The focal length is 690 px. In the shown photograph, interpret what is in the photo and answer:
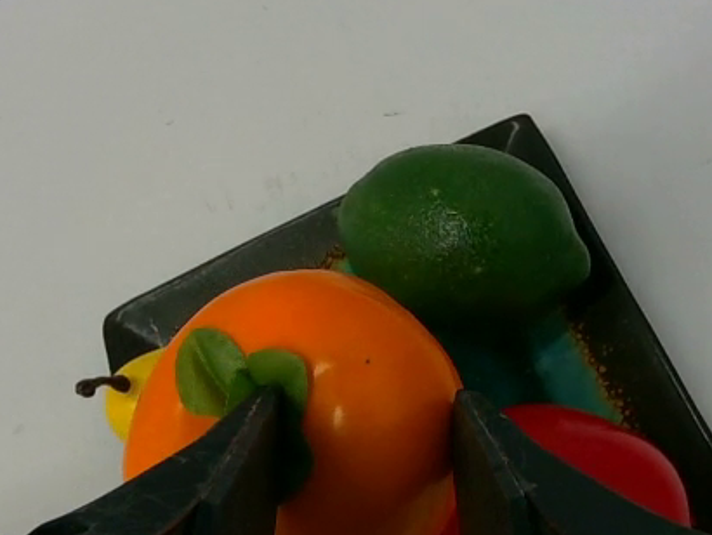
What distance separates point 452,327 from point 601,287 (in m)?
0.058

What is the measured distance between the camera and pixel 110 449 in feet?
0.988

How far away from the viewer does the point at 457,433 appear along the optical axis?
112mm

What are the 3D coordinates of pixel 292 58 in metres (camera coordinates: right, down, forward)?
(-0.031, -0.103, 0.346)

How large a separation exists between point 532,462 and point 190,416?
0.076m

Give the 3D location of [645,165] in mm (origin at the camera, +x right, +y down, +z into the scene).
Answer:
(116, -41, 274)

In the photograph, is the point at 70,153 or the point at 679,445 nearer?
the point at 679,445

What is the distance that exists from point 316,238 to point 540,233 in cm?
10.1

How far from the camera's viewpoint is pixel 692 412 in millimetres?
217

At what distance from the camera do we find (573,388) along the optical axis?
0.239m

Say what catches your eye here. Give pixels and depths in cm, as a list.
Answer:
- dark square tray (648, 370): 22.7 cm

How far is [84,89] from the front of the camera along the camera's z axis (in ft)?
1.255

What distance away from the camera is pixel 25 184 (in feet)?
1.219

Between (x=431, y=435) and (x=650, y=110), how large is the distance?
0.204 meters

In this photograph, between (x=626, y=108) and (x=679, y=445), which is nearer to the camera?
(x=679, y=445)

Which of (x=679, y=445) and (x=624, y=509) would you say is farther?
(x=679, y=445)

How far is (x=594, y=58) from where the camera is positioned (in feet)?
0.974

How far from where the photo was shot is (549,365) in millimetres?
245
